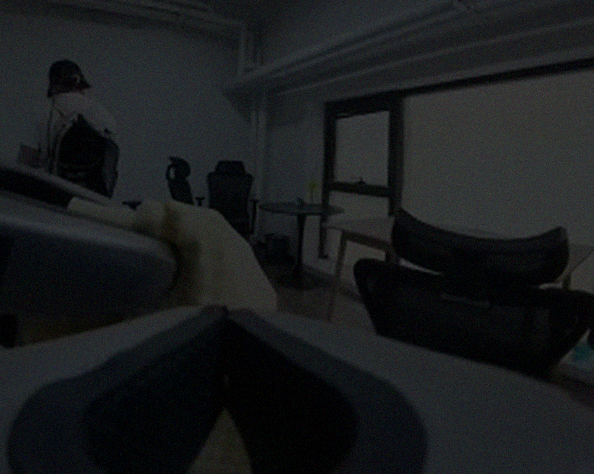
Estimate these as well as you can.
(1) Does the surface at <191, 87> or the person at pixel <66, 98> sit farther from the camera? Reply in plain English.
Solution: As for the surface at <191, 87> and the person at pixel <66, 98>, the farther away is the surface at <191, 87>.
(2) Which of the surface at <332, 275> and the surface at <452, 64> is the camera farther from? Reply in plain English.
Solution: Out of the surface at <332, 275> and the surface at <452, 64>, the one further from the camera is the surface at <332, 275>.
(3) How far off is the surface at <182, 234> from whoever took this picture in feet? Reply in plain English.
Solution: Relative to the camera, the surface at <182, 234> sits at a depth of 0.4 feet.
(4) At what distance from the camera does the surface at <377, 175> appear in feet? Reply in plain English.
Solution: The surface at <377, 175> has a depth from the camera of 11.4 feet.
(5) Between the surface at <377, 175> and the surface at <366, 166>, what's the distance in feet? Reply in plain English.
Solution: distance from the surface at <377, 175> to the surface at <366, 166> is roughly 0.6 feet
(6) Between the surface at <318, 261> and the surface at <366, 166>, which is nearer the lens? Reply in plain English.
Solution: Comparing the surface at <366, 166> and the surface at <318, 261>, the smaller distance from the camera belongs to the surface at <366, 166>.
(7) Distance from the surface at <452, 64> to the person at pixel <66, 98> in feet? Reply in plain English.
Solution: Measured point to point, the person at pixel <66, 98> and the surface at <452, 64> are 8.8 feet apart.
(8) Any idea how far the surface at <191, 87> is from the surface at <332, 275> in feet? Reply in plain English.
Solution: The 3D distance between the surface at <191, 87> and the surface at <332, 275> comes to 9.3 feet.
